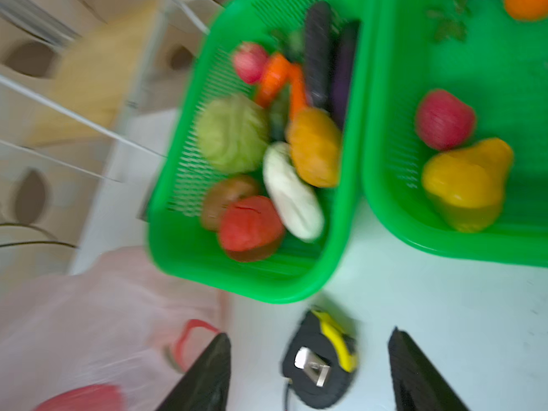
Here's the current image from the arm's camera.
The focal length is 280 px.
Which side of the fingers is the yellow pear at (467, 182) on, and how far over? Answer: Right: 12.5 cm.
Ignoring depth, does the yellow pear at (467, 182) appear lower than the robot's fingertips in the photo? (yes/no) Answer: No.
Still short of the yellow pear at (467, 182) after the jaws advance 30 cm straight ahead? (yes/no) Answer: No.
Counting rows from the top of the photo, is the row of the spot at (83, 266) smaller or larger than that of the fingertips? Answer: Smaller.
